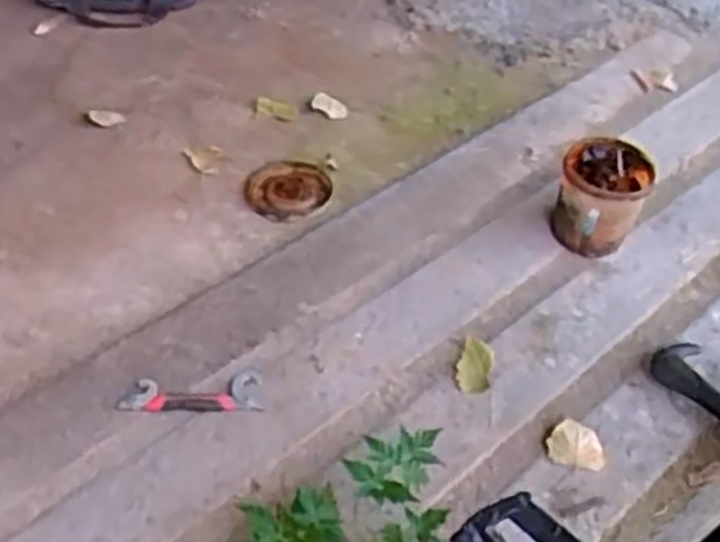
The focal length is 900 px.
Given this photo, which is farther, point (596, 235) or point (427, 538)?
point (596, 235)

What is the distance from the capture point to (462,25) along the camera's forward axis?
1.555 meters

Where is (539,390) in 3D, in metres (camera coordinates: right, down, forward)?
(0.219, 0.146, 1.091)

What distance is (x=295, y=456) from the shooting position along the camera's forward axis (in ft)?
3.305

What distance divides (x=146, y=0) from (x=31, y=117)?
0.341 meters

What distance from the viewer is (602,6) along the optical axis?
5.207ft

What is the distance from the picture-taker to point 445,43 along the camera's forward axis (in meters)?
1.546

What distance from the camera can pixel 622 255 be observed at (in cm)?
123.5

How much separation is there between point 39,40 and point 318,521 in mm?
1104

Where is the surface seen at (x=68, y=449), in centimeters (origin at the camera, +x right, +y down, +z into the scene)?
(-32.5, 19.8, 99.4)

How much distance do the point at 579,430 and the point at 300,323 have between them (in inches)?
14.35

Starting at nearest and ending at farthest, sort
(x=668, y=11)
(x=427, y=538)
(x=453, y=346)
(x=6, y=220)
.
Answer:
(x=427, y=538), (x=453, y=346), (x=6, y=220), (x=668, y=11)

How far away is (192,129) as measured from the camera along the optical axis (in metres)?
1.457

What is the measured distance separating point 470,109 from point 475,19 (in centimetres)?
23.6

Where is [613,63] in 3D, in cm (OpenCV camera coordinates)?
(41.8, -34.2, 148.8)

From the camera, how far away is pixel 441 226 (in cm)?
126.8

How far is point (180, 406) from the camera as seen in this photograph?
3.434ft

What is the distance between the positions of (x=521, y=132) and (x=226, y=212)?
0.471 metres

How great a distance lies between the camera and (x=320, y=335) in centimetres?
112.9

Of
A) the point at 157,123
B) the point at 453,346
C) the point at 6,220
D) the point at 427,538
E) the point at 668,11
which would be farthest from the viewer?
the point at 668,11

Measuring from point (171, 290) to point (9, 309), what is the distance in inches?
8.27

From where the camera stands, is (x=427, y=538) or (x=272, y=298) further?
(x=272, y=298)
